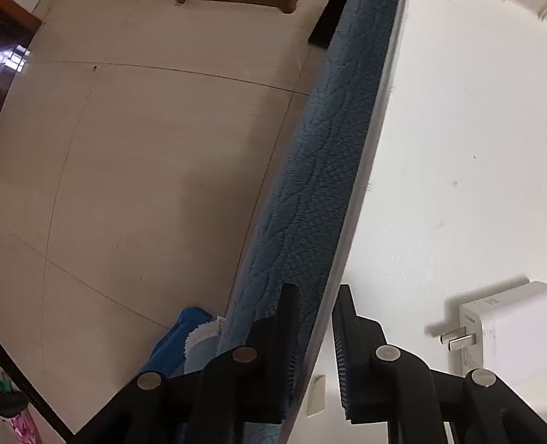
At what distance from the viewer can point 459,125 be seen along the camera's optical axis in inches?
6.86

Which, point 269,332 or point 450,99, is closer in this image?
point 269,332

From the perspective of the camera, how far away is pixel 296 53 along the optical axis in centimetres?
109.9

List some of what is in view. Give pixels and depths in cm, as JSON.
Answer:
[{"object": "bin", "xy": [513, 129], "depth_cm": 16.4}]

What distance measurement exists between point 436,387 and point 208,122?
1.182 m

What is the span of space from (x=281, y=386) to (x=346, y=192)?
0.497 ft

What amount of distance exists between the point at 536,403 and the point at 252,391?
0.260 m

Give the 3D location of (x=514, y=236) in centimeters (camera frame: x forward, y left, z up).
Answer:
(16.8, -16.7, -1.1)

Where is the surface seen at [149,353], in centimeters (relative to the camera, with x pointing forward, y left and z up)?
(112.9, 52.8, -54.1)

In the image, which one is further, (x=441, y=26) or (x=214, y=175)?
(x=214, y=175)

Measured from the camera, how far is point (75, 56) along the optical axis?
49.62 inches

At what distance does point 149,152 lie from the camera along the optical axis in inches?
45.73

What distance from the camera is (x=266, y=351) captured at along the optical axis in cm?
8.6

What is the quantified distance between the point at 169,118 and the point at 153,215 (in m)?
0.391

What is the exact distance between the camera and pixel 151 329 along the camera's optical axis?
1131 millimetres

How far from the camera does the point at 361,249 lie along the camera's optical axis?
190 millimetres

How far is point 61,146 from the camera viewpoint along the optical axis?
1244 millimetres

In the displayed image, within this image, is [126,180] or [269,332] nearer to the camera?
[269,332]
